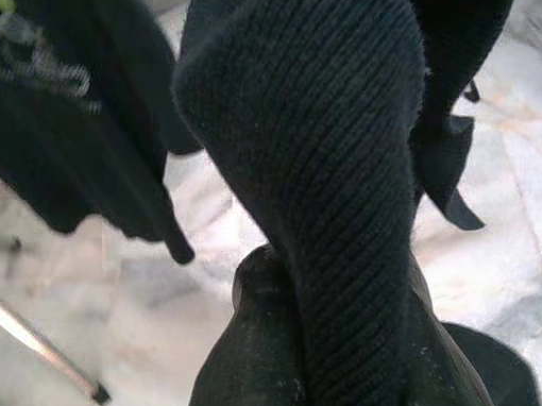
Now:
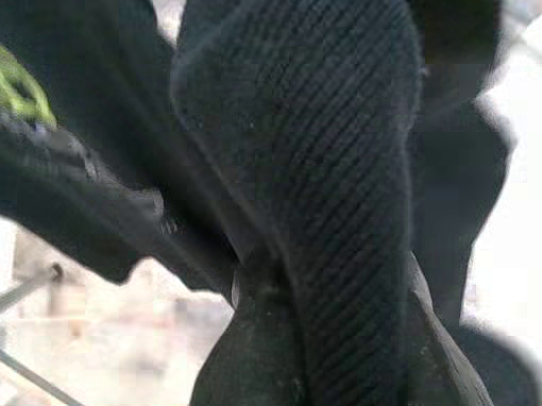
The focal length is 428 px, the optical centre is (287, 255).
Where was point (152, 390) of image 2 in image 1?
[97, 334]
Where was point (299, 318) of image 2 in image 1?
on the gripper
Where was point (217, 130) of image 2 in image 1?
on the gripper
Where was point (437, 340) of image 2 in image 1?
on the gripper
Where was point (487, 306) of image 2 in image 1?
hidden
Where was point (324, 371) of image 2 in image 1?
on the gripper
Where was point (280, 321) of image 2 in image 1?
on the gripper
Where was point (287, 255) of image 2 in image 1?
on the gripper
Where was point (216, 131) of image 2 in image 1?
on the gripper
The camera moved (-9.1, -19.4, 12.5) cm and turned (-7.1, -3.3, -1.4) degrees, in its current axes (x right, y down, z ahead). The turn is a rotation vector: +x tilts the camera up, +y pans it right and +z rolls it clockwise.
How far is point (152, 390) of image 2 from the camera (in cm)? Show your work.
Match in image 1: (97, 334)
Lens distortion: small
Corrected for the turn = (97, 334) rotated by (7.1, 3.3, 1.4) degrees = (127, 275)
Shift in y = 275 - 390 = -115 px
Pixels from centre = 275 - 255 = 20 px
Depth = (focal length * move down - pixels from centre * move ahead) / shift = (428 * (-19.4) - 20 * 12.5) / (-115) = (-8303.2 - 250) / (-115) = -8553.2 / (-115) = 74.4 cm
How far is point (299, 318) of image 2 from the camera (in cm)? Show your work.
Match in image 1: it moves with the camera, so can't triangulate
Depth by eye: about 6.2 cm
